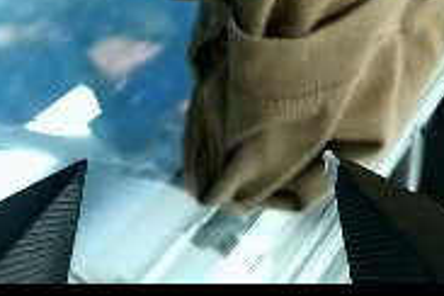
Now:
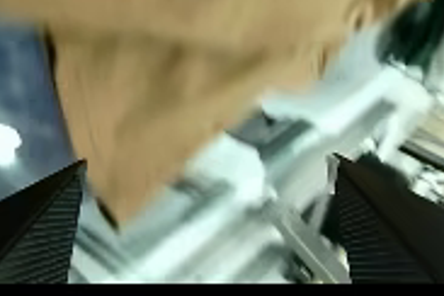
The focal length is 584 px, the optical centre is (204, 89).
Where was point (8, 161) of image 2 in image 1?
out of view
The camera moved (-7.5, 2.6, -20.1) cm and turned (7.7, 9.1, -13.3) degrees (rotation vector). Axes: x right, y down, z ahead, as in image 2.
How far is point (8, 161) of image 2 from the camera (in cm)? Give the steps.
In image 1: out of view, so can't triangulate
Estimated depth ≈ 31.3 cm
